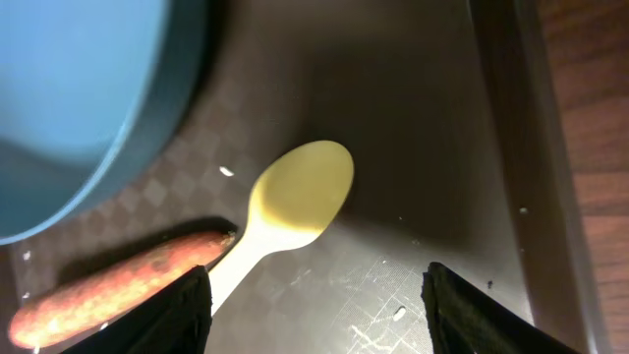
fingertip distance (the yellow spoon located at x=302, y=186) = 0.05 m
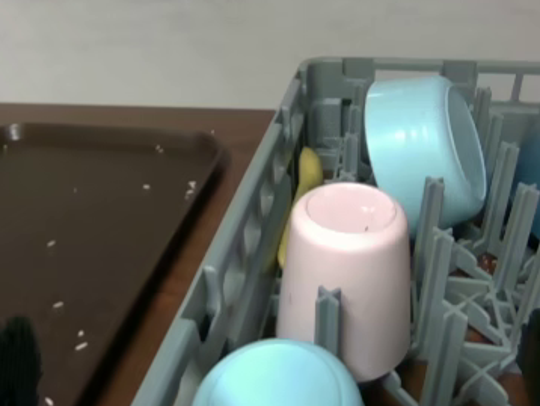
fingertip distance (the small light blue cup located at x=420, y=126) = 0.25 m
